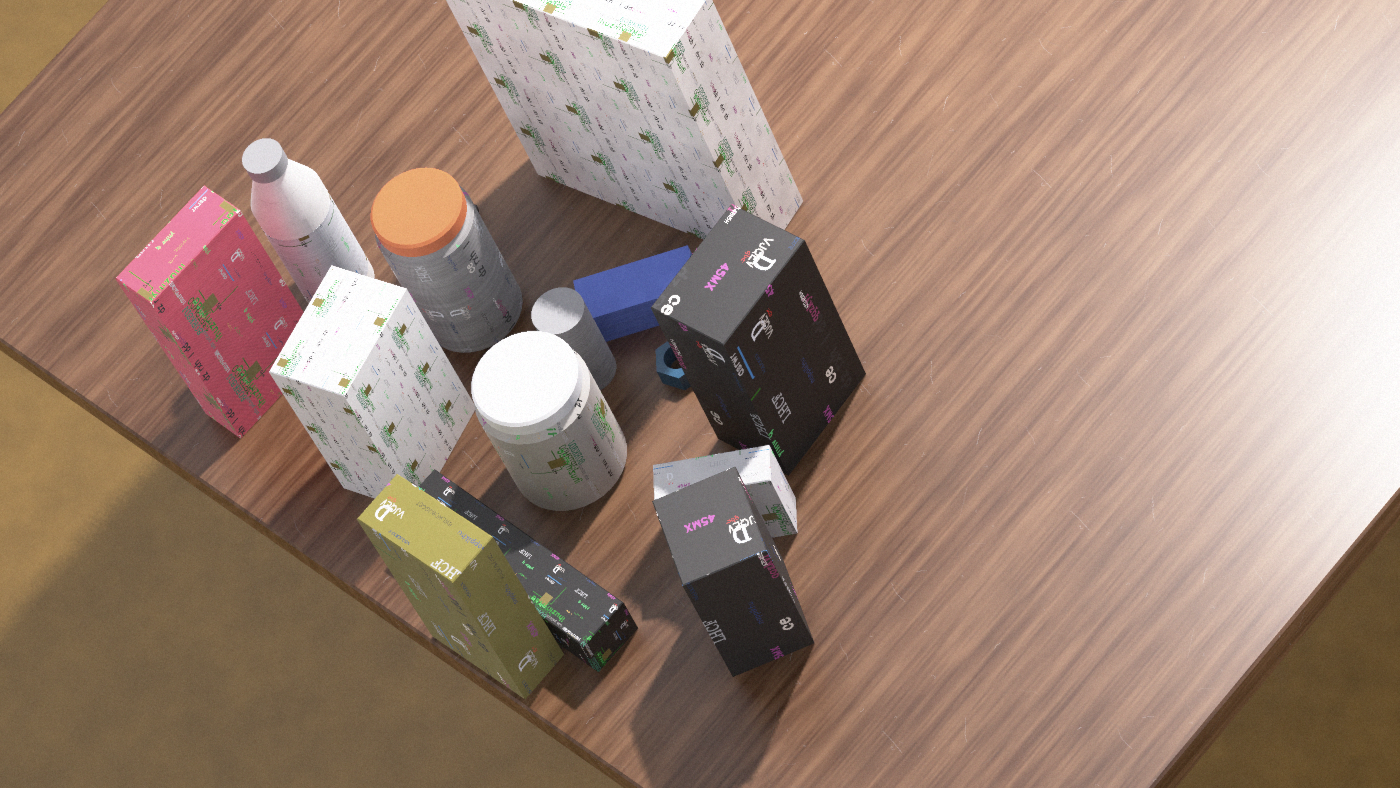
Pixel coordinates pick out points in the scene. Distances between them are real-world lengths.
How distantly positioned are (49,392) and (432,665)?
0.536m

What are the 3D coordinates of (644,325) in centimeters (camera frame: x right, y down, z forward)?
(-4.0, -4.9, 361.3)

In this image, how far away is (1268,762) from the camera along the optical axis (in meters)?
4.301

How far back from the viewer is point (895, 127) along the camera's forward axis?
365.2 centimetres

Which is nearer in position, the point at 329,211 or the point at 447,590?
the point at 447,590

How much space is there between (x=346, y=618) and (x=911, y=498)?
49.08 inches

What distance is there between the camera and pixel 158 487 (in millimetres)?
4765

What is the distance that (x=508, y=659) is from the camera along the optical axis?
3441 millimetres

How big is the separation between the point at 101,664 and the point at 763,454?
1385 mm

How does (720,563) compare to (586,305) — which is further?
(586,305)

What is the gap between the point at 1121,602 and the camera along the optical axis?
339.6 cm

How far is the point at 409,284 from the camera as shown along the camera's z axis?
3.576 meters

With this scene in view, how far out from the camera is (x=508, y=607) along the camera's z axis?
134.29 inches

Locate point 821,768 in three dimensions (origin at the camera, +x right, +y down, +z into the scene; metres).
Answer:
(0.082, 0.252, 3.391)

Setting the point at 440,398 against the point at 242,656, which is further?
the point at 242,656

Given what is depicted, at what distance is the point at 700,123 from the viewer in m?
3.478

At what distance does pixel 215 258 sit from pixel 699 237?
0.356 meters
